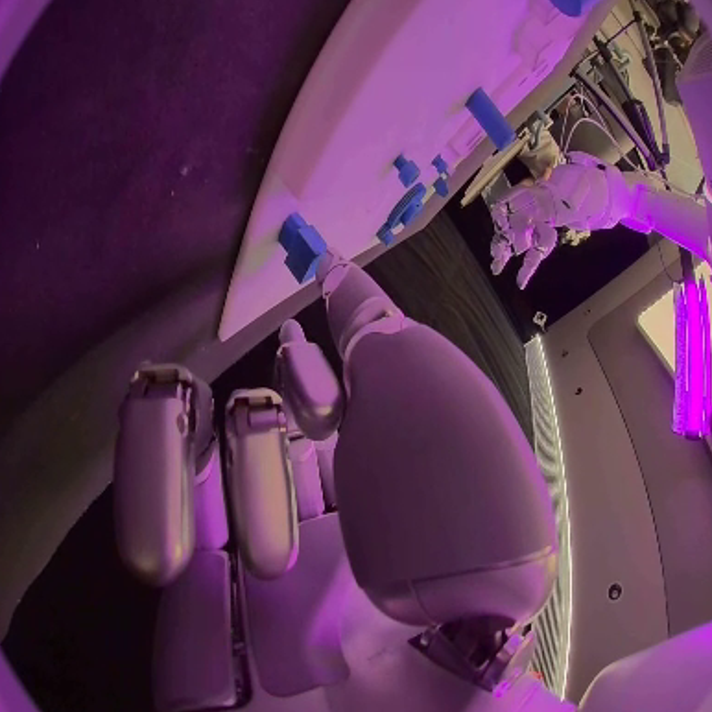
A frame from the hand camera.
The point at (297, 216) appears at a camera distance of 0.12 m.
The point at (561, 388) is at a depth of 1.84 m.
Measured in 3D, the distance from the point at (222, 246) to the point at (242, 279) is 0.03 m.
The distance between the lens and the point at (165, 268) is 0.08 m.
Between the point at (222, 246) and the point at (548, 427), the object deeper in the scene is the point at (548, 427).
